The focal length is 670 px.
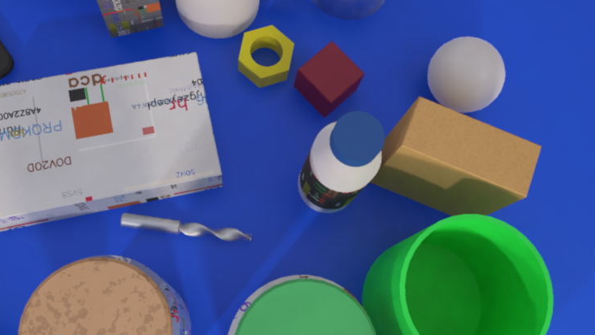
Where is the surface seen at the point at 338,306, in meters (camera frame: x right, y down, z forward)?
(0.023, 0.079, 0.379)

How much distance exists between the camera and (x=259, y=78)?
0.49 metres

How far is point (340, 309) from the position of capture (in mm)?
379

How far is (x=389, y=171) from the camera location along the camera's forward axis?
1.515 ft

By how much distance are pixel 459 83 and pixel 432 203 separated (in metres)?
0.09

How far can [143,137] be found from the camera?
0.45 meters

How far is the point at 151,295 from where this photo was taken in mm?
332

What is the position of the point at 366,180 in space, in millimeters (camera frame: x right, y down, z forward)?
(43, 8, 410)

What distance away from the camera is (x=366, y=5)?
514mm

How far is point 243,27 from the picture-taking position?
1.694ft

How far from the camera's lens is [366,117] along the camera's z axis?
38.1cm

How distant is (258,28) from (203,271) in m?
0.19

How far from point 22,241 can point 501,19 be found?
410 mm

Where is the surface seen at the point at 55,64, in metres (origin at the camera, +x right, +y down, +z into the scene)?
(-0.183, -0.078, 0.501)

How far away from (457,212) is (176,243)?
0.675ft

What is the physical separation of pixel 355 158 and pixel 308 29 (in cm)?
18.8

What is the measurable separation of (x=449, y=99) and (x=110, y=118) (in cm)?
24.2

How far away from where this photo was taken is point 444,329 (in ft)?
1.57
